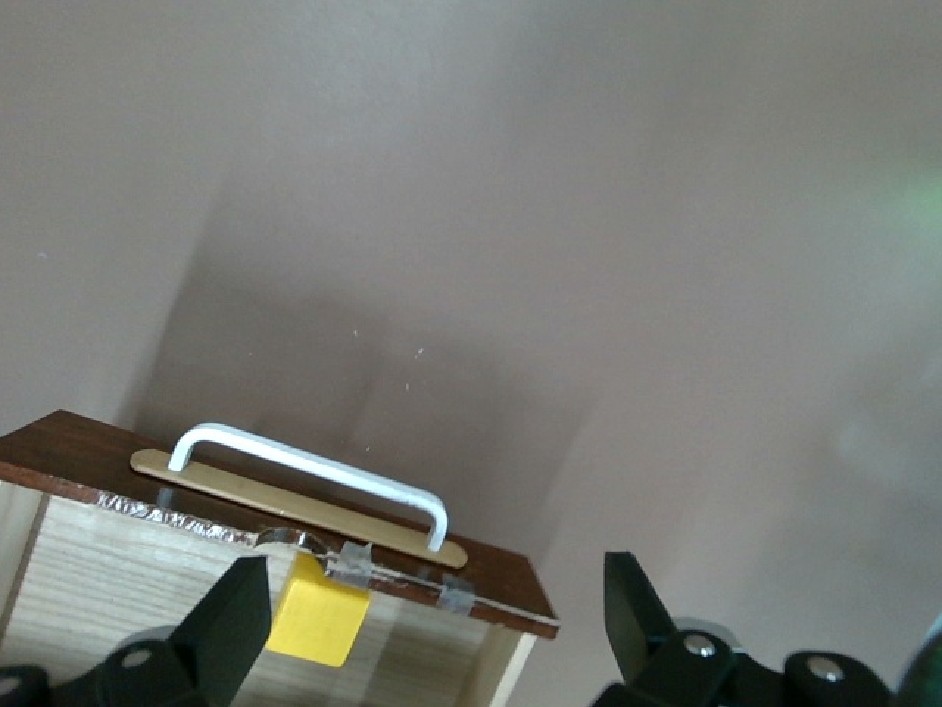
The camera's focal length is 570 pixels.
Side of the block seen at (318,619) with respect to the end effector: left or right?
left
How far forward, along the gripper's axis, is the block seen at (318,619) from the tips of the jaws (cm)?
15.3cm ahead.
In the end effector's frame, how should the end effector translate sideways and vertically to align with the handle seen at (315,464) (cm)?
Go 8.0cm left and 2.3cm down.
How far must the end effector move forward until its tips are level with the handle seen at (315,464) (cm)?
Looks like 16.6cm.
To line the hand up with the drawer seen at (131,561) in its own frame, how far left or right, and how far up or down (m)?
Move 0.204m left and 0.092m down.
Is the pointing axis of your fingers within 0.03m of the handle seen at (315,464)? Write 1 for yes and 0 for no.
0
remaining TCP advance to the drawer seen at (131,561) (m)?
Estimated 0.185m.
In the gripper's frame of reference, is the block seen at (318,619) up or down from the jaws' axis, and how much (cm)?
You'd move 11.1cm down.
